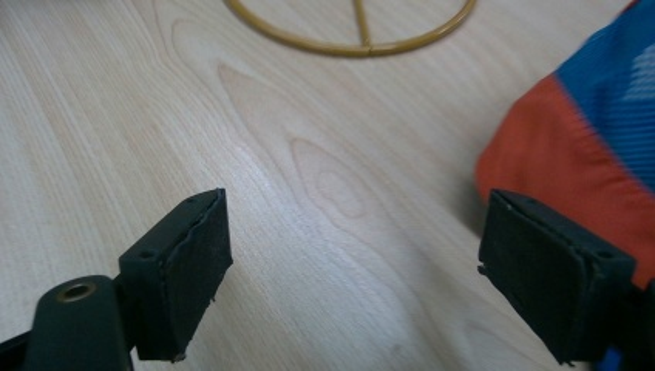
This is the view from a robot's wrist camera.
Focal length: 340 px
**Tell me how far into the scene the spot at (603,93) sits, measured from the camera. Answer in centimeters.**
10

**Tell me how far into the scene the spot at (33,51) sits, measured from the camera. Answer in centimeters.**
16

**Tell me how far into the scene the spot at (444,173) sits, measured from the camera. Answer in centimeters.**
14

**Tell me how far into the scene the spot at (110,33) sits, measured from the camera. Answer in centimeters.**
17

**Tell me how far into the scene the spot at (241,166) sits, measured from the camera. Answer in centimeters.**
14

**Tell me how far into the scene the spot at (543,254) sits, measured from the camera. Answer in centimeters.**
7

